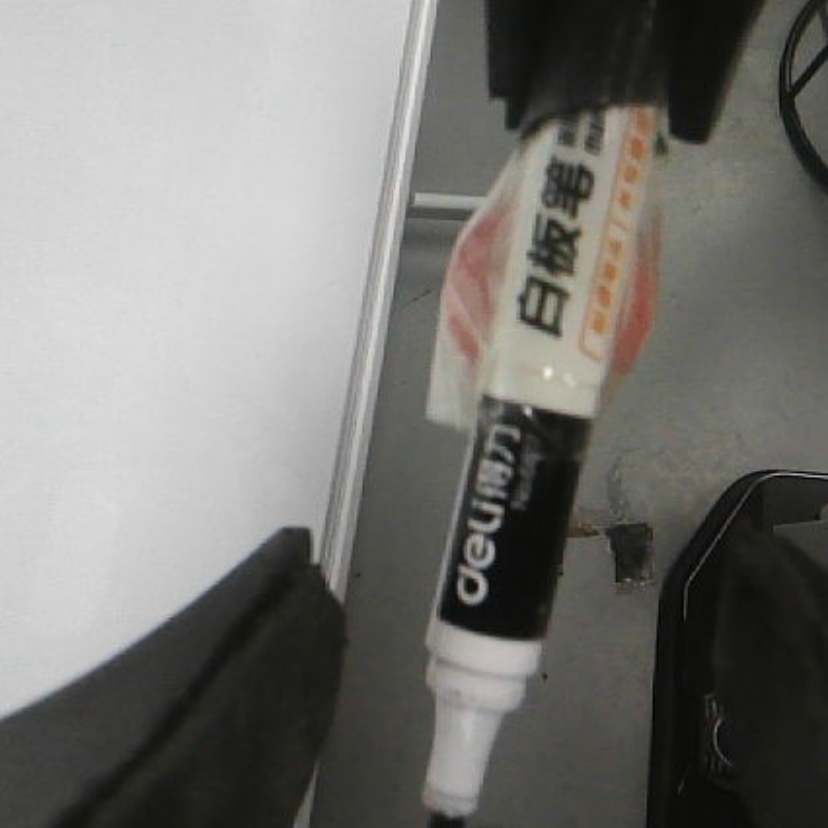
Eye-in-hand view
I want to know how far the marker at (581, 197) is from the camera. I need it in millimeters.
119 mm from the camera.
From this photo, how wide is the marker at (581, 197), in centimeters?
Just about 1.4 cm.
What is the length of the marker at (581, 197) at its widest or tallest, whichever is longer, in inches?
I make the marker at (581, 197) about 3.5 in.
